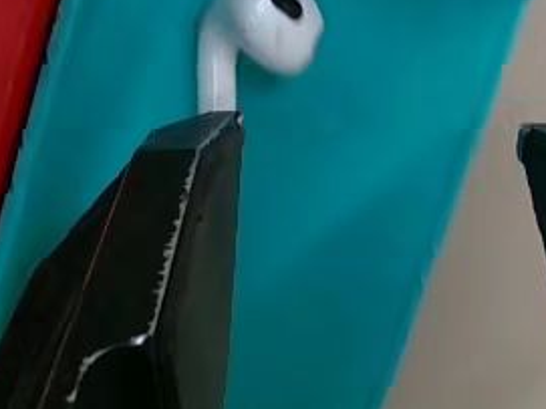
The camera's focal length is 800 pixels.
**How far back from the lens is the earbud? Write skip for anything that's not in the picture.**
roughly 0.119 m

